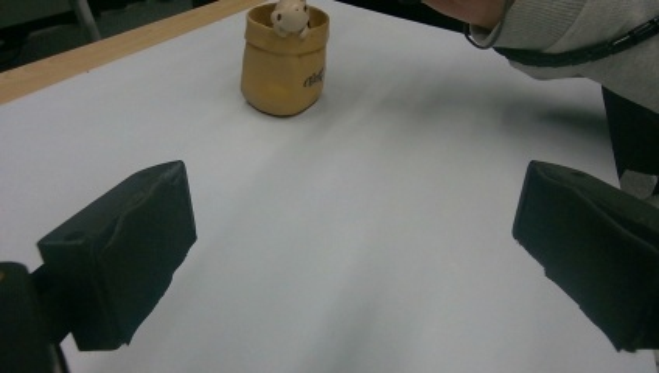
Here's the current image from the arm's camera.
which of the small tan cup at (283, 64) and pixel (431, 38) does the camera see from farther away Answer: Pixel (431, 38)
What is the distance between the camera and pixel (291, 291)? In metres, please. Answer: Roughly 0.20 m
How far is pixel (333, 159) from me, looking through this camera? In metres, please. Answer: Roughly 0.28 m
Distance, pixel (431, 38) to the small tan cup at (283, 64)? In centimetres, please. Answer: Roughly 32 cm
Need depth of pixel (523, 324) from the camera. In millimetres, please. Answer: Roughly 194 mm
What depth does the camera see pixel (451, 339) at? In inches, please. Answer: Roughly 7 in
